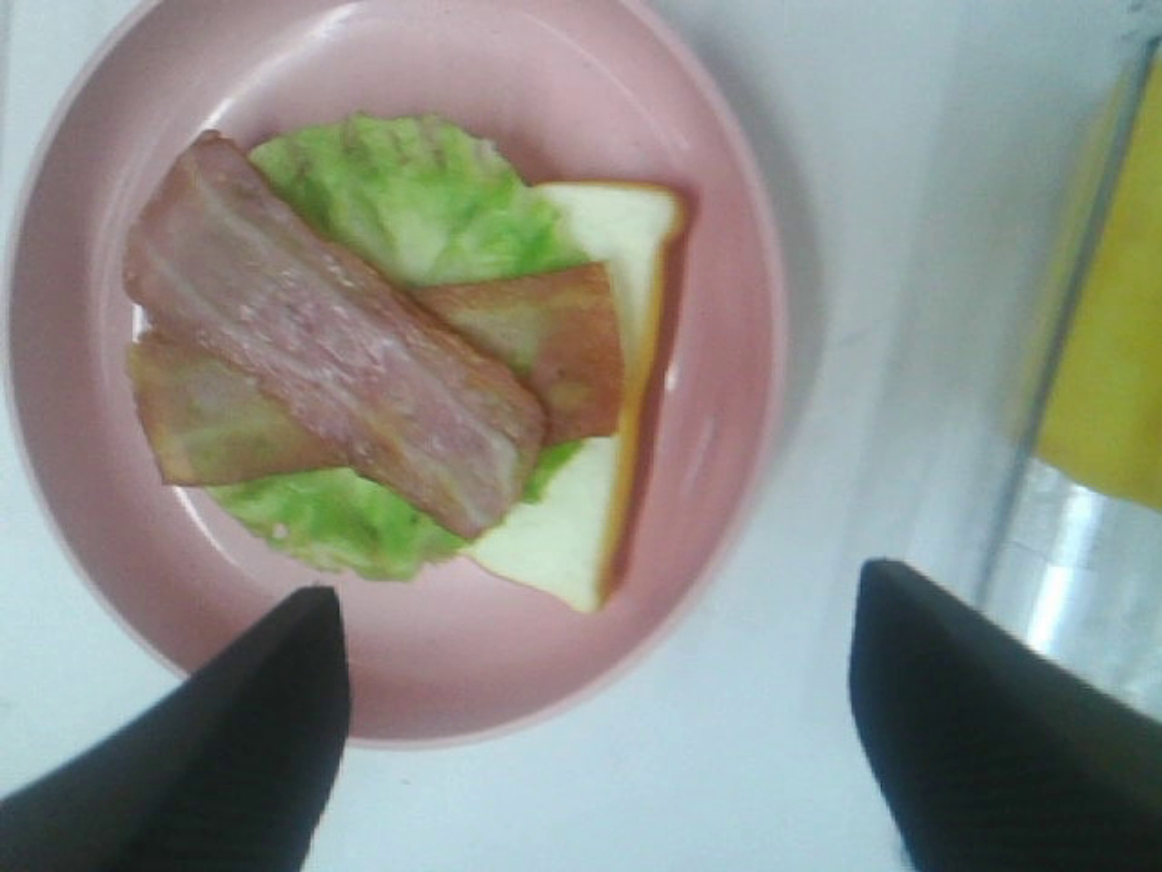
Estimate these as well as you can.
1. Which sits closer to the frame's left border: the slice near <558, 544> or the bacon strip near <227, 271>?
The bacon strip.
2. If something struck the bacon strip near <227, 271> on its right as seen in the photo, would the bacon strip near <227, 271> move toward the edge or the middle of the frame?
The edge.
